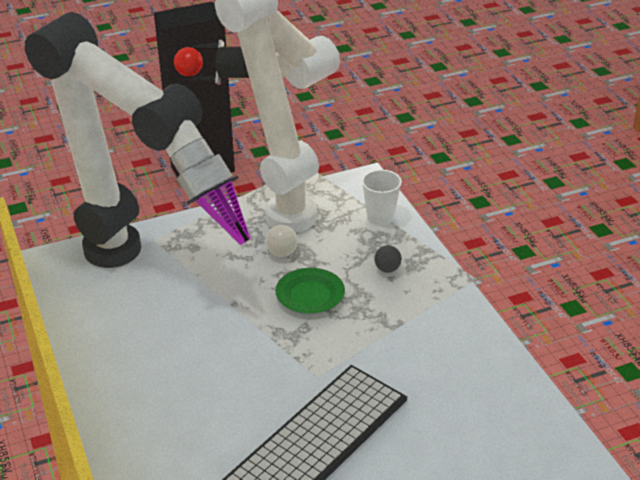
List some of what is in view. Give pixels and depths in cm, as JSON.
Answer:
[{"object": "keyboard", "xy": [323, 430], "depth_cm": 194.0}, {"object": "plate", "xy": [310, 290], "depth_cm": 224.5}]

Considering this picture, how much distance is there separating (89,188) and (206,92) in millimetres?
1530

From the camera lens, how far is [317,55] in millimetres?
2327

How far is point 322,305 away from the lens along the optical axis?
7.230 feet

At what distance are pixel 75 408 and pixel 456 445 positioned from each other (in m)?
0.684

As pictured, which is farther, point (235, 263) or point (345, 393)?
point (235, 263)

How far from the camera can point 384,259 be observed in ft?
7.400

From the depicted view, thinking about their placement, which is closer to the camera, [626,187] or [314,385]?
[314,385]

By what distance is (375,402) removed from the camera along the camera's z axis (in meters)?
1.986

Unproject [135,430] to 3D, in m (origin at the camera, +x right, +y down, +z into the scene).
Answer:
(-0.326, 0.336, 1.962)

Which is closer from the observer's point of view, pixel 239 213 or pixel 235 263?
pixel 239 213

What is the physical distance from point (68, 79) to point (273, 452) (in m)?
0.793

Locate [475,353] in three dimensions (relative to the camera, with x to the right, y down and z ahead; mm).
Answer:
(295, 215, 2105)

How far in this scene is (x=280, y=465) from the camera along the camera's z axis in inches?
73.84

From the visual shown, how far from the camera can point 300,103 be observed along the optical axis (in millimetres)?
4299

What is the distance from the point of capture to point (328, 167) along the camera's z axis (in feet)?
12.986

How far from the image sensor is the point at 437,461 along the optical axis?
190.1 cm

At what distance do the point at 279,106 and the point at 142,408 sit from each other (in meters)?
0.675
